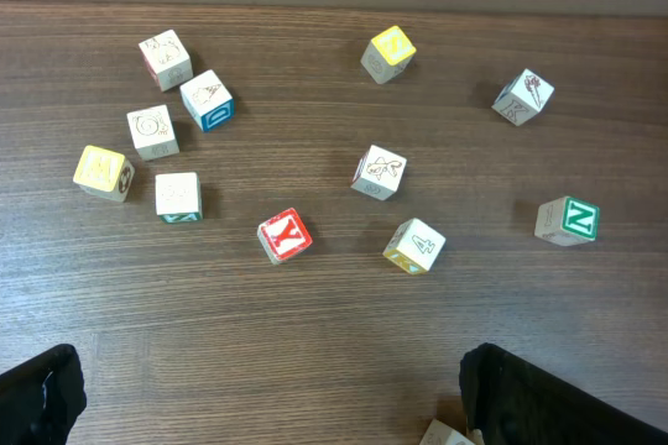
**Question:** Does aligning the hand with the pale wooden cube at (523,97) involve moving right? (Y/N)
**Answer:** Y

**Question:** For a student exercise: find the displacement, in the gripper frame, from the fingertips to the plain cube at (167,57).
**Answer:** Left by 88 millimeters / up by 51 millimeters / forward by 268 millimeters

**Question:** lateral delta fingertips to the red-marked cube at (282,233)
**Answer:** Right by 3 millimeters

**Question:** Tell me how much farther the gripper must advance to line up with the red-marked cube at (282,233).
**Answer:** About 188 millimeters

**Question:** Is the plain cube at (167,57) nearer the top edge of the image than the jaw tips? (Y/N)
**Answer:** Y

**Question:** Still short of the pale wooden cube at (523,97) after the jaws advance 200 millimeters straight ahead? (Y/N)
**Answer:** Y

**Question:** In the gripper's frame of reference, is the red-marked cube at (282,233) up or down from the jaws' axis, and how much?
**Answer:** Down by 62 millimeters

